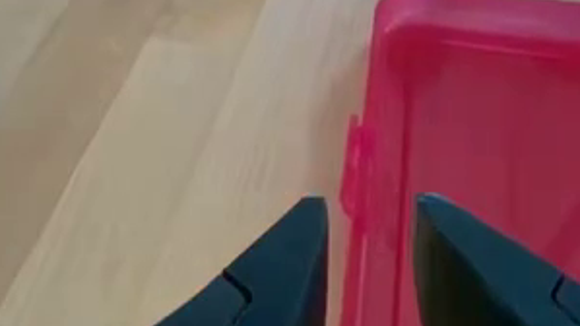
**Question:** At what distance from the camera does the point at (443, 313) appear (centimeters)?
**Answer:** 8.8 centimeters

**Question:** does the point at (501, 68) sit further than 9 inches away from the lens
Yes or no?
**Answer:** yes

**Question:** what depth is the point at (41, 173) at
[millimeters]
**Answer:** 257 millimeters

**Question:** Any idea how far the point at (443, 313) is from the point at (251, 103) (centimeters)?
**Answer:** 20.2 centimeters

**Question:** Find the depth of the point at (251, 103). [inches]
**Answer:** 11.0 inches

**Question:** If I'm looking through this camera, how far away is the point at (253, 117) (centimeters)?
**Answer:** 27.6 centimeters

